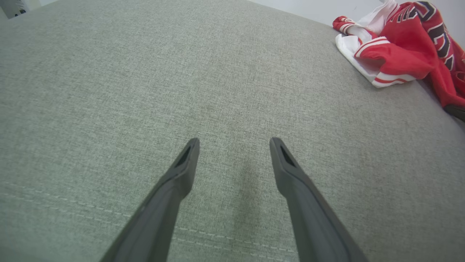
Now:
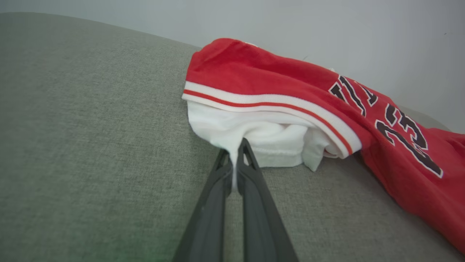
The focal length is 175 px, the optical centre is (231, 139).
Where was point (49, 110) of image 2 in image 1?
[198, 17]
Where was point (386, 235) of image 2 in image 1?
[395, 106]
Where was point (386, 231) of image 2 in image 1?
[395, 104]
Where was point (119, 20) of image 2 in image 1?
out of view
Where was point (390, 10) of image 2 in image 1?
out of view
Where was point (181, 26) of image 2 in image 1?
out of view
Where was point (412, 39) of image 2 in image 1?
out of view
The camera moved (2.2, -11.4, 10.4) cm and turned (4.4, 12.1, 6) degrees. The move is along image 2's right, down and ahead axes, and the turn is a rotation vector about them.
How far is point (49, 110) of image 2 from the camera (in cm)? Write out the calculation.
Match in image 1: (198, 17)
Lens distortion: too large to triangulate
Depth ≈ 11.4 cm
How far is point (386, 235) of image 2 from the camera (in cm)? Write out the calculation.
Match in image 1: (395, 106)
Lens distortion: too large to triangulate
Depth ≈ 12.6 cm
